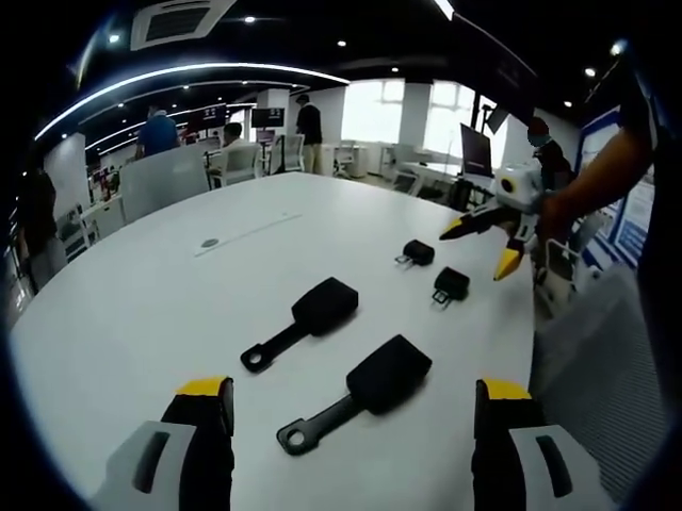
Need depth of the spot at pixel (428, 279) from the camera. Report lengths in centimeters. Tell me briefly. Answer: About 36 centimetres.
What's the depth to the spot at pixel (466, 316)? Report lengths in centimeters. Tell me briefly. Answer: 29 centimetres from the camera.
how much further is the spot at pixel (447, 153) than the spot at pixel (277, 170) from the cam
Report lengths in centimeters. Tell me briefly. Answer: The gap is 101 centimetres.
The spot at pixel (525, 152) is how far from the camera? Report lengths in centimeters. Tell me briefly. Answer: Maybe 252 centimetres.
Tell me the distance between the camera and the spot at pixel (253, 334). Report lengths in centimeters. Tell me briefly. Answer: Its depth is about 24 centimetres.
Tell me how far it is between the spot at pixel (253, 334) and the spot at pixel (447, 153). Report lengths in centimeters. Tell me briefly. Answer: Around 437 centimetres.
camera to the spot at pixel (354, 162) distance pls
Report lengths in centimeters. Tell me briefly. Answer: Approximately 430 centimetres.
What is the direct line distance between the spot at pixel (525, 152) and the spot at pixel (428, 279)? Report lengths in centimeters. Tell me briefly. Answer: It comes to 408 centimetres.
